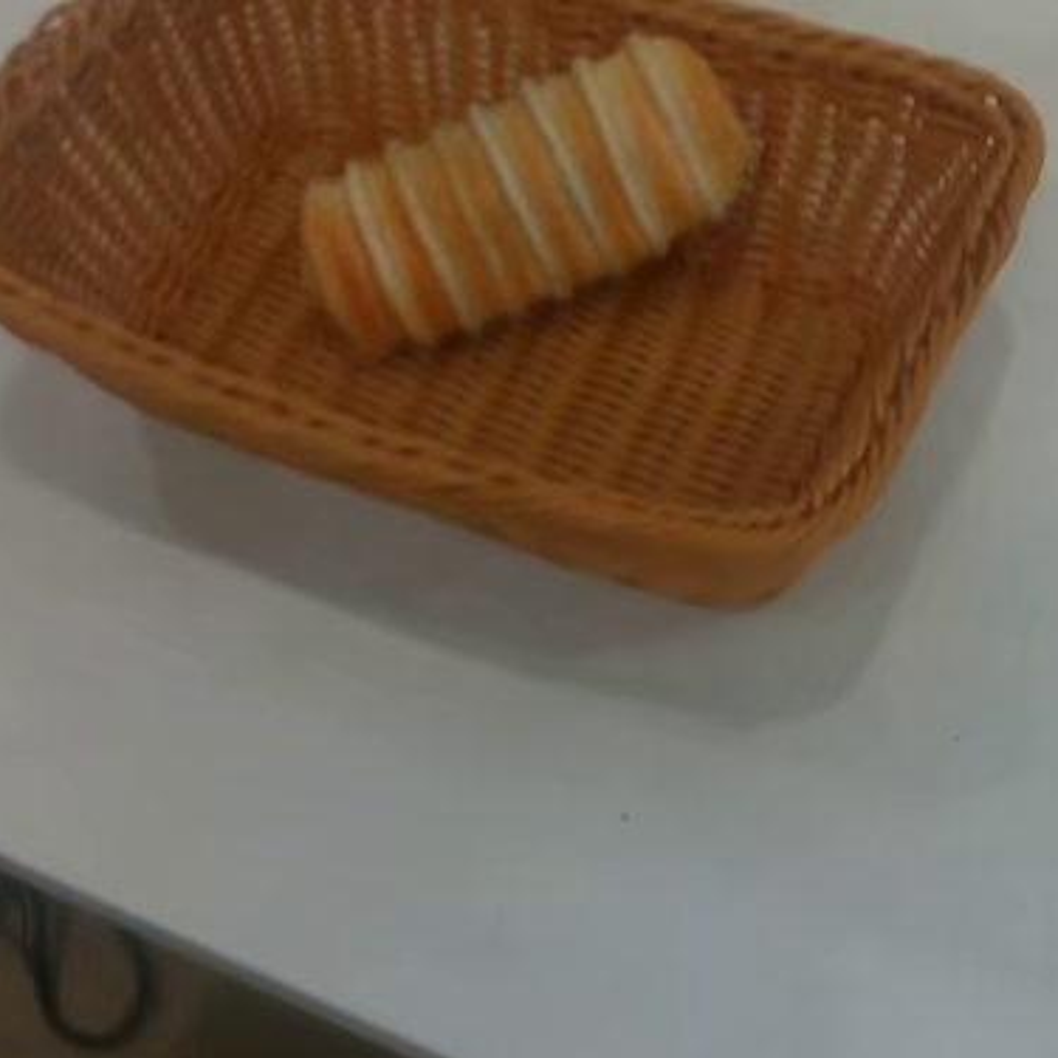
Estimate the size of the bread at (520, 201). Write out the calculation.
Physical span ≈ 14.2 cm
Endpoints: (317, 292), (732, 108)
Span in the image = √((732 − 317)² + (292 − 108)²) = 454 px
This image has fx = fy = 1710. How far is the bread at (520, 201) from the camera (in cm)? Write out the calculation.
Depth = focal length × physical span ÷ span in the image = 1710 × 14.2 ÷ 454 = 53.5 cm
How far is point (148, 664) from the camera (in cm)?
52.3
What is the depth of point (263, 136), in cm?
60.4
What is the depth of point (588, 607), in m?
0.536
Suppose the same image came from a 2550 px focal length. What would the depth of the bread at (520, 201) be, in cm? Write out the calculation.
Depth = focal length × physical span ÷ span in the image = 2550 × 14.2 ÷ 454 = 79.8 cm
